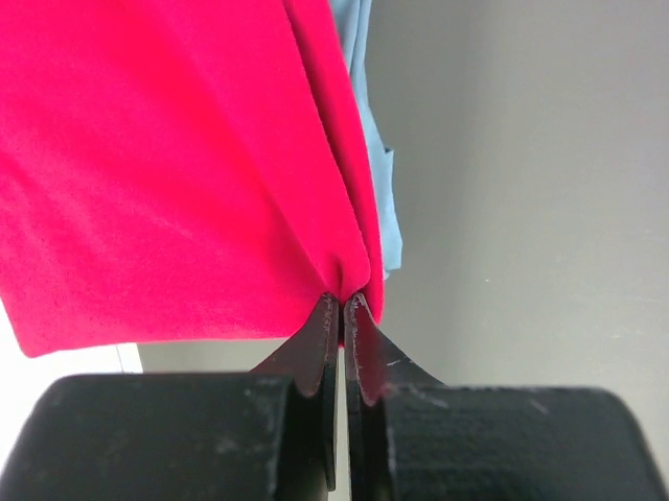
Nearer to camera: the blue-grey t-shirt at column 361, row 63, or point column 629, row 399? -> The blue-grey t-shirt at column 361, row 63
Please determine how far apart the crimson-red t-shirt at column 158, row 157 and the blue-grey t-shirt at column 361, row 63 are. -> 10 centimeters
Is point column 306, row 116 further away from the camera than the crimson-red t-shirt at column 158, row 157? Answer yes or no. -> No
Looking at this photo, what's the depth of point column 597, row 135? -> 19 centimeters
Camera distance of point column 428, row 38? -> 19 centimeters
